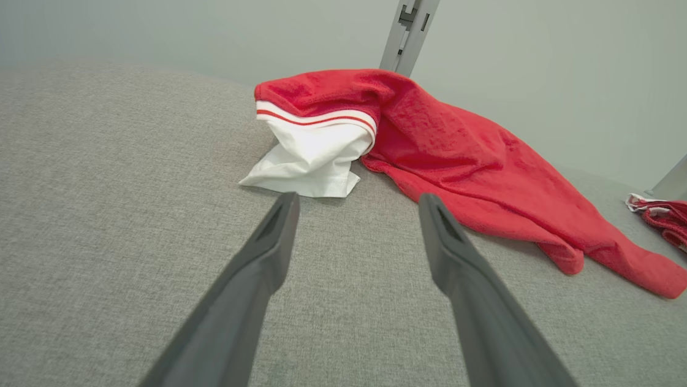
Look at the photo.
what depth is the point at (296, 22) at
61.8 centimeters
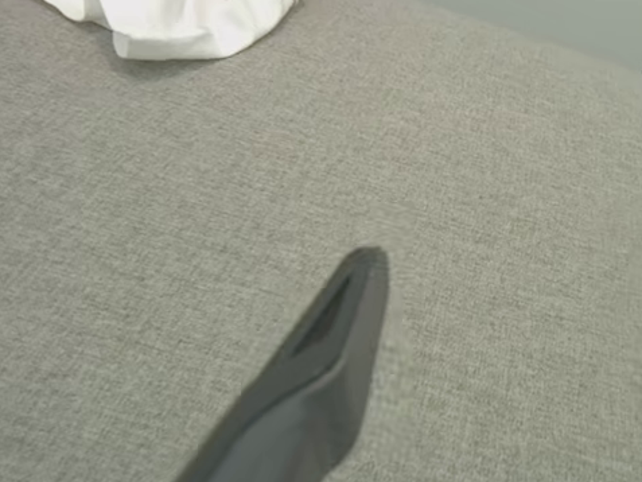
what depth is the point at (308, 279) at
22.1 centimeters
